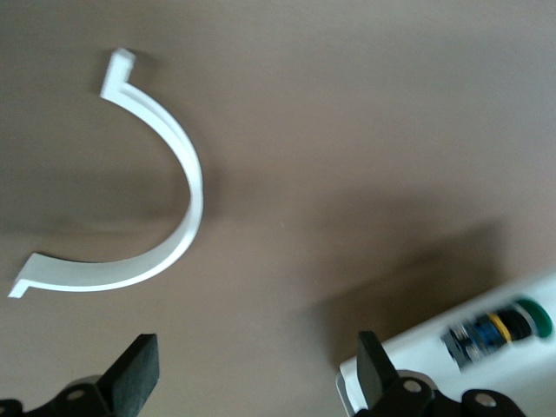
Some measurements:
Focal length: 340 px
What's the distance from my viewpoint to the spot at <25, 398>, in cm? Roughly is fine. 34cm.
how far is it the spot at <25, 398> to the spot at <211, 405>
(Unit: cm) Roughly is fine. 20cm.
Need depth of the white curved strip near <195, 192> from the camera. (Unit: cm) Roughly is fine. 24cm.
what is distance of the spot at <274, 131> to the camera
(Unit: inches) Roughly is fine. 10in.
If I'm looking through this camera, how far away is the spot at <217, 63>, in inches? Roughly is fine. 8in.
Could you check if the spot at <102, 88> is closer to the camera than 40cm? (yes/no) Yes.
